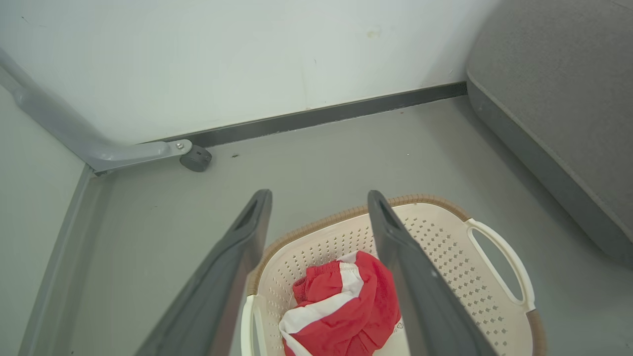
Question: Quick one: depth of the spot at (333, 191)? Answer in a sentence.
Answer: The z-distance from the camera to the spot at (333, 191) is 53.1 cm.

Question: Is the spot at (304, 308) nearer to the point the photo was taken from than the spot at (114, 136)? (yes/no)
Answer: Yes

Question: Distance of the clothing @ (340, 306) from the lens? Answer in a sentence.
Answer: From the look of it, the clothing @ (340, 306) is 34.3 cm from the camera.

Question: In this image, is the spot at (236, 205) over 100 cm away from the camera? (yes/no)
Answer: No

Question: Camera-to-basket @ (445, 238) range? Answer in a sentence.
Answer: Looking through the camera, the basket @ (445, 238) is about 35.5 cm away.

